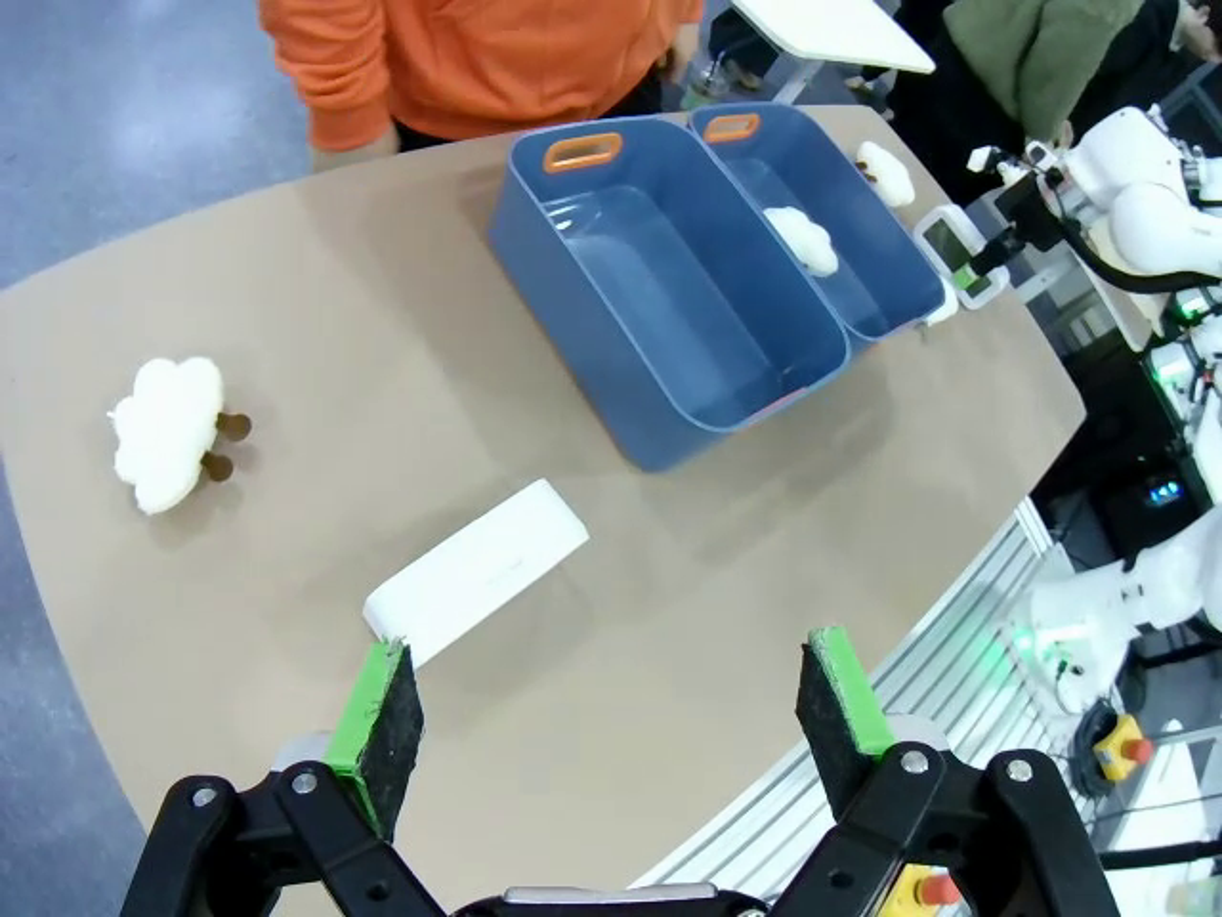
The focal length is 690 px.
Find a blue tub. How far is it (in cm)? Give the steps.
Position in the image: (690, 325)
Opposite edges: (563, 127), (752, 421)
Span in the image = √((752 − 563)² + (421 − 127)²) = 350 px
Real span ≈ 29.7 cm
Distance = focal length × real span ÷ span in the image = 690 × 29.7 ÷ 350 = 58.6 cm
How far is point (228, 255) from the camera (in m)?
0.463
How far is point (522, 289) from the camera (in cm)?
54.3
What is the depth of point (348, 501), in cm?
43.8
